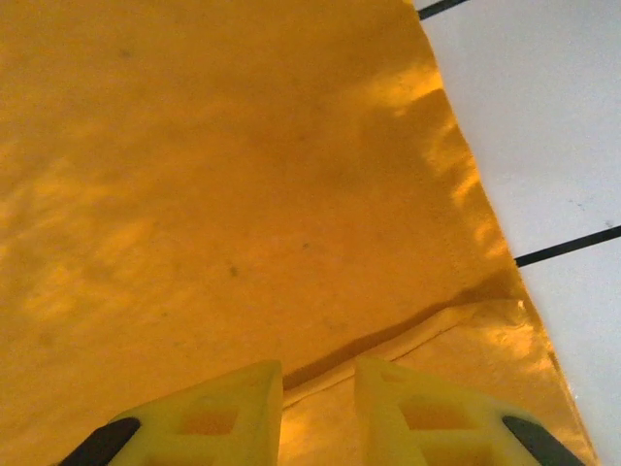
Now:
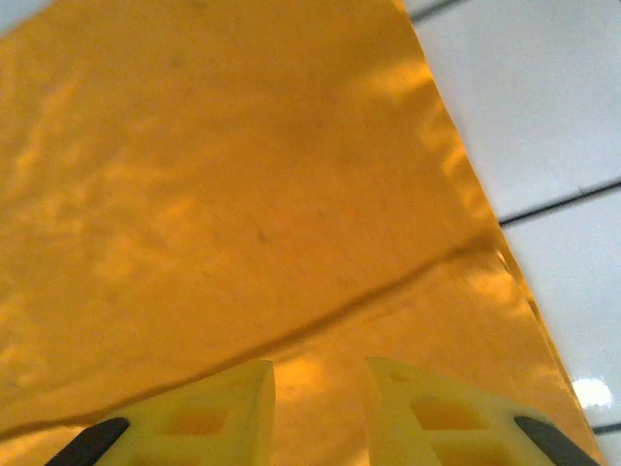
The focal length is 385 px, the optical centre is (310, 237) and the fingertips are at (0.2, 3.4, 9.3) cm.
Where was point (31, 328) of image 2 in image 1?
out of view
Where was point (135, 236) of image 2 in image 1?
[74, 266]
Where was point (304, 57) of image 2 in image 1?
[285, 53]
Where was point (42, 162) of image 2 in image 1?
out of view
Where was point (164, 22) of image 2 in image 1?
out of view
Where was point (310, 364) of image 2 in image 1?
[291, 422]
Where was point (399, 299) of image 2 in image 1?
[398, 349]
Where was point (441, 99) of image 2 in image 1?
[453, 115]
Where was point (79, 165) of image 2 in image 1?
[1, 177]
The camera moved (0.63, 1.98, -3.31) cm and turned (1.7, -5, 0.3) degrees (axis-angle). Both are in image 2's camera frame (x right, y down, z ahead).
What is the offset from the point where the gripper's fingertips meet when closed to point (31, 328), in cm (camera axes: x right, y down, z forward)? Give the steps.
Same point in image 1: out of view, so can't triangulate
Depth by eye: about 23.8 cm
Right of the camera: about -17.5 cm
Down from the camera: about 5.7 cm
From the fingertips = (right, down, depth) - fingertips = (-17.5, 5.7, 23.8) - (0.2, 3.4, 9.3) = (-17.7, 2.3, 14.5) cm
Would closing now pinch that exact spot? no
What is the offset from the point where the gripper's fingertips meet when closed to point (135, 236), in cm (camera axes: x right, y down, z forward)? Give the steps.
Same point in image 1: (74, 266)
Lens distortion: small
Corrected for the turn = (74, 266) rotated by (-1.7, 5, -0.3) degrees = (118, 277)
Parallax in y = 277 - 236 = 41 px
Pixels from centre = 277 - 237 = 40 px
Depth = (focal length * move down - pixels from centre * move ahead) / parallax = (385 * 1.98 - 40 * (-3.31)) / 41 = (762.3 - (-132.4)) / 41 = 894.7 / 41 = 21.8 cm
Right of the camera = (x - centre x) * depth / focal length = (135 - 310) * 21.8 / 385 = -9.9 cm
Down from the camera = (y - centre y) * depth / focal length = (236 - 237) * 21.8 / 385 = -0.1 cm
From the fingertips = (right, down, depth) - fingertips = (-9.9, -0.1, 21.8) - (0.2, 3.4, 9.3) = (-10.1, -3.5, 12.5) cm
Would closing now pinch that exact spot? no
